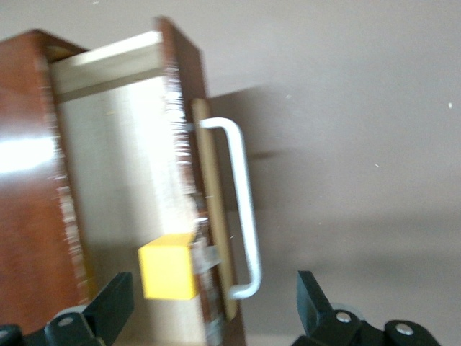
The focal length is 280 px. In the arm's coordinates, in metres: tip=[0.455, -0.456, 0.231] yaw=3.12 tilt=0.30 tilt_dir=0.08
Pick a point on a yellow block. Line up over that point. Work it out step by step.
Yellow block: pixel (166, 259)
Spot straight below the gripper: (276, 199)
Gap right in the picture ≈ -0.059 m
Gap up in the picture ≈ -0.010 m
Picture right, in the arm's axes = (cos(yaw), sin(yaw)) = (cos(3.12), sin(3.12)) = (-1.000, 0.022)
Picture up, in the arm's axes = (-sin(yaw), cos(yaw)) = (-0.022, -1.000)
Move = gap right · picture right + gap up · picture up = -0.059 · (-1.000, 0.022) + (-0.010) · (-0.022, -1.000) = (0.059, 0.009) m
New position = tip + move = (0.455, -0.456) + (0.059, 0.009) = (0.514, -0.447) m
Distance to move = √(0.059² + 0.009²) = 0.060 m
Lined up already (within 0.02 m)? 0.060 ≥ 0.02, so no
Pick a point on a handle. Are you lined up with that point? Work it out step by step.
Handle: pixel (239, 291)
Spot straight below the gripper: (276, 199)
Gap right in the picture ≈ -0.011 m
Gap up in the picture ≈ -0.054 m
Picture right, in the arm's axes = (cos(yaw), sin(yaw)) = (cos(3.12), sin(3.12)) = (-1.000, 0.022)
Picture up, in the arm's axes = (-sin(yaw), cos(yaw)) = (-0.022, -1.000)
Move = gap right · picture right + gap up · picture up = -0.011 · (-1.000, 0.022) + (-0.054) · (-0.022, -1.000) = (0.012, 0.054) m
New position = tip + move = (0.455, -0.456) + (0.012, 0.054) = (0.467, -0.402) m
Distance to move = √(0.012² + 0.054²) = 0.055 m
Lined up (within 0.02 m)? 0.055 ≥ 0.02, so no
